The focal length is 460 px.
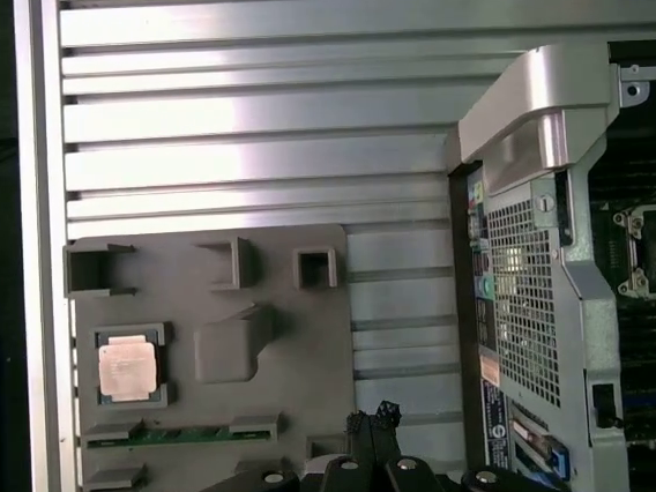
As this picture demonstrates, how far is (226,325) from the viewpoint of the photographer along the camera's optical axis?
230 millimetres

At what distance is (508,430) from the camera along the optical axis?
34.9cm

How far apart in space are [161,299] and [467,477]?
30.8 cm

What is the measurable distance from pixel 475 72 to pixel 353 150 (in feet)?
0.398

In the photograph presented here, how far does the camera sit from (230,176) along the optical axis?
0.379 metres

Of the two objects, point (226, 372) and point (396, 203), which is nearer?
point (226, 372)

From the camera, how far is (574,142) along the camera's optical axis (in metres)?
0.210

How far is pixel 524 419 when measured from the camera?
1.022 feet

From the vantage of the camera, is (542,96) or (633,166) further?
(633,166)

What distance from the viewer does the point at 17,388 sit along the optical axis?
1.201 meters

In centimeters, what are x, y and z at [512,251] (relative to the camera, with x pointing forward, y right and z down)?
(28.0, 11.4, 0.3)

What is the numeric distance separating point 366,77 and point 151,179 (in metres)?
0.196

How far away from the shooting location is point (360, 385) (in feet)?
1.215

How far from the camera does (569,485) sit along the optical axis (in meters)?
0.220

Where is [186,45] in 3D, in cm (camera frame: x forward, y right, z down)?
(38.4, -11.7, -16.6)

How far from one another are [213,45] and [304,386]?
290mm

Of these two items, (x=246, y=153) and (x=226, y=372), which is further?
(x=246, y=153)

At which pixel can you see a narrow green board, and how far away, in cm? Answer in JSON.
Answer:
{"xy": [181, 433], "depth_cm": 35.1}
